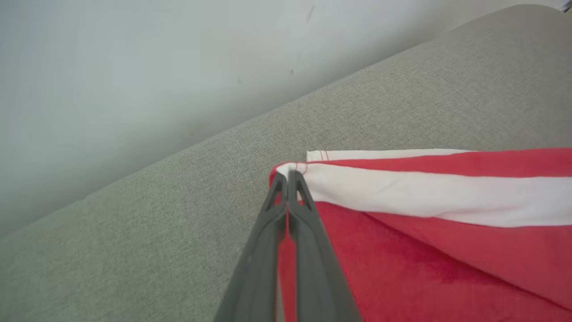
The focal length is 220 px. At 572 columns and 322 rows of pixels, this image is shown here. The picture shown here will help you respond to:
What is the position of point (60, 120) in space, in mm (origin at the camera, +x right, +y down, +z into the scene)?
(-241, -37, 227)

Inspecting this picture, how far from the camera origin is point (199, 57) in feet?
0.797

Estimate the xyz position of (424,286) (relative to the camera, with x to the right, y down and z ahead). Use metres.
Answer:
(0.095, 0.089, 0.143)

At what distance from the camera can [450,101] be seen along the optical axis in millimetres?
203

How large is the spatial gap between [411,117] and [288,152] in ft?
0.382

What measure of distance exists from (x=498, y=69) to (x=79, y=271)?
1.384 ft

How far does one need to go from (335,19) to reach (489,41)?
0.614 ft

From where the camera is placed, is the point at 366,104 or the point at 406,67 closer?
the point at 366,104

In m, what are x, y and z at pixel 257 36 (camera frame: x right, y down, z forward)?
(-0.030, -0.138, 0.253)

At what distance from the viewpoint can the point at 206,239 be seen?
154 mm

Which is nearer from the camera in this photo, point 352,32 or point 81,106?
point 81,106

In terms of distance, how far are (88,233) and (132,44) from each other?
16.8 centimetres

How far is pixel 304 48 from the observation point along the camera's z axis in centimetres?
30.1

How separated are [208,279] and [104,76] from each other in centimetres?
21.7

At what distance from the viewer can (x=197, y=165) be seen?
0.189 m

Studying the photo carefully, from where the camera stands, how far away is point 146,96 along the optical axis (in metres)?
0.254

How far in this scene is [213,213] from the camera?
0.535 ft

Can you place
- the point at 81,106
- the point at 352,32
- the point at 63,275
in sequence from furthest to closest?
1. the point at 352,32
2. the point at 81,106
3. the point at 63,275

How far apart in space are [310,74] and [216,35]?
0.544 feet

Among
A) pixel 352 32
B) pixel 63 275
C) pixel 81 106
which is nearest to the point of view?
pixel 63 275

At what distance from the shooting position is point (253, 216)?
159 mm

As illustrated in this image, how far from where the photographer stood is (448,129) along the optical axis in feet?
0.616

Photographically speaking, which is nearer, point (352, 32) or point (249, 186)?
point (249, 186)
